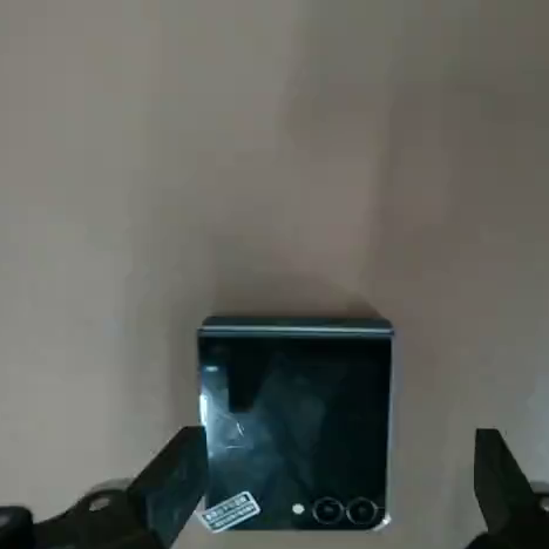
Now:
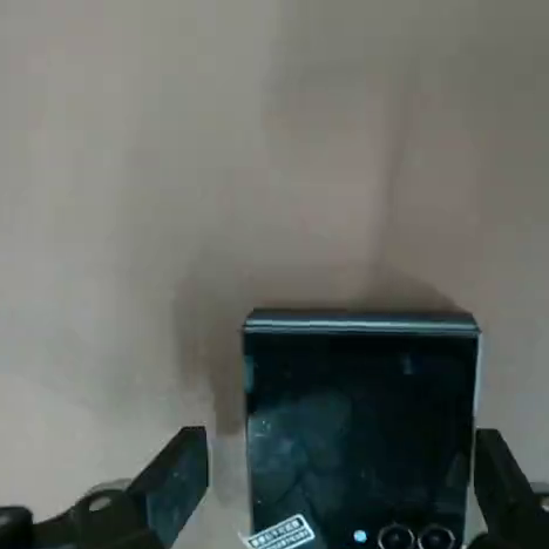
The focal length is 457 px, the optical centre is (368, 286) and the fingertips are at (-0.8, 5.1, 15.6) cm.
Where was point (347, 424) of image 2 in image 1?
[287, 415]
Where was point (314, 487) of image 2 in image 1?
[259, 468]
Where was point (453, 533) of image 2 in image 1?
[376, 504]
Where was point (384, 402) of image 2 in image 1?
[316, 396]
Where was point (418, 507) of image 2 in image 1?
[346, 483]
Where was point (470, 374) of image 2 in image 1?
[386, 372]
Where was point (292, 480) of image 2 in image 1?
[240, 462]
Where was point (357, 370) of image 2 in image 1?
[293, 368]
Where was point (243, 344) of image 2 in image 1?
[198, 346]
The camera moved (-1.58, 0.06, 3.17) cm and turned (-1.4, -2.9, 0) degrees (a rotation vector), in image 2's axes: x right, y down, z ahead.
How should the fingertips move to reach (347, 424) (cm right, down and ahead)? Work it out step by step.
Match in image 1: (287, 415)
Lens distortion: small
With the camera's turn undone = (287, 415) rotated by (1.4, 2.9, 0) degrees = (311, 402)
Shift in x = 311 − 347 = -36 px
Pixels from centre = 311 − 368 = -57 px
Depth = (focal length × move right − pixels from centre × move ahead) ÷ shift = (457 × (-1.58) − (-57) × 3.17) ÷ (-36) = (-722.06 − (-180.69)) ÷ (-36) = -541.37 ÷ (-36) = 15.0 cm
Right of the camera = (x − centre x) × depth ÷ focal length = (347 − 368) × 15.0 ÷ 457 = -0.7 cm
Down from the camera = (y − centre y) × depth ÷ focal length = (424 − 286) × 15.0 ÷ 457 = 4.5 cm
From the fingertips = (right, down, depth) − fingertips = (-0.7, 4.5, 15.0) − (-0.8, 5.1, 15.6) = (0.1, -0.6, -0.6) cm
Between the fingers? yes
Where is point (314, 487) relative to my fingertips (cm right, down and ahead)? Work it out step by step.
Match in image 1: (259, 468)
Lens distortion: small
With the camera's turn undone = (259, 468) rotated by (1.4, 2.9, 0) degrees = (284, 453)
Shift in y = 453 − 487 = -34 px
Pixels from centre = 453 − 286 = 167 px
Depth = (focal length × move down − pixels from centre × move ahead) ÷ shift = (457 × 0.06 − 167 × 3.17) ÷ (-34) = (27.42 − 529.39) ÷ (-34) = -501.97 ÷ (-34) = 14.8 cm
Right of the camera = (x − centre x) × depth ÷ focal length = (314 − 368) × 14.8 ÷ 457 = -1.7 cm
Down from the camera = (y − centre y) × depth ÷ focal length = (487 − 286) × 14.8 ÷ 457 = 6.5 cm
From the fingertips = (right, down, depth) − fingertips = (-1.7, 6.5, 14.8) − (-0.8, 5.1, 15.6) = (-0.9, 1.4, -0.8) cm
Between the fingers? maybe
